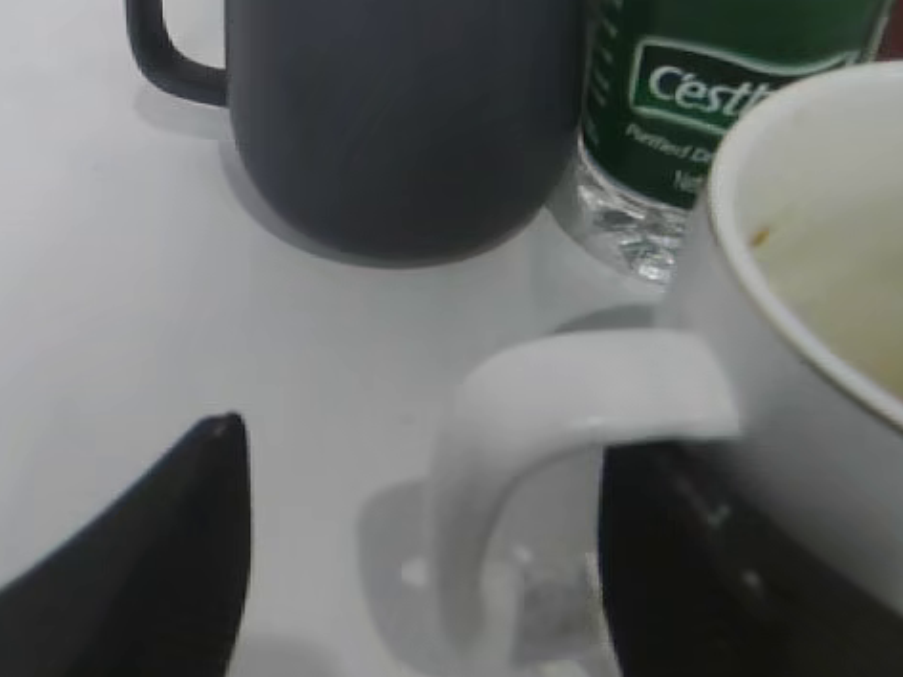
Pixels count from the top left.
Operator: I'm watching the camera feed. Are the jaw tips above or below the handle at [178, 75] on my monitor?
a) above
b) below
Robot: b
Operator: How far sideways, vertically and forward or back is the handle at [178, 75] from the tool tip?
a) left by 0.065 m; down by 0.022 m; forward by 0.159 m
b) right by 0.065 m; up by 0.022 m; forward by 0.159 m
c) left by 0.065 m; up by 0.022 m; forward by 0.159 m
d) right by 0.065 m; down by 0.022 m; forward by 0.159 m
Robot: c
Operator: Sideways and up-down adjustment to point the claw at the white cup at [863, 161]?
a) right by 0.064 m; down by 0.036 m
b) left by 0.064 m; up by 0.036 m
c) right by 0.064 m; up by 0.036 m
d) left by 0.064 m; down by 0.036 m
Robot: c
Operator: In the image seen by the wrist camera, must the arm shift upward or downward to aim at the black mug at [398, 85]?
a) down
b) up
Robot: b
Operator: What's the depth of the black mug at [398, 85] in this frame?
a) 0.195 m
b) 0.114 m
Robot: a
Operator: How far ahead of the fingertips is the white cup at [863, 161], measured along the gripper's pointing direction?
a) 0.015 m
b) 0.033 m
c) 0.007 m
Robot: b
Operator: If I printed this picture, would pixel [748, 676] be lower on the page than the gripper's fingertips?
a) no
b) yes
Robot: b
